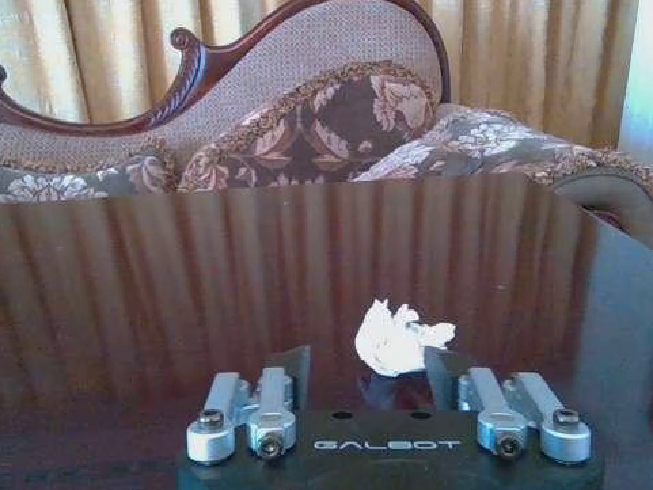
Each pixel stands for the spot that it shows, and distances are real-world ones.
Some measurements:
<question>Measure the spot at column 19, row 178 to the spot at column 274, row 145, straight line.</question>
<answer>around 2.3ft</answer>
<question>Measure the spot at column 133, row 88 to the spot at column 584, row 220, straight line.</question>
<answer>around 6.6ft</answer>
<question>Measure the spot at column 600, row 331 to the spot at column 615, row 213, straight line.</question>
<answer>around 2.4ft</answer>
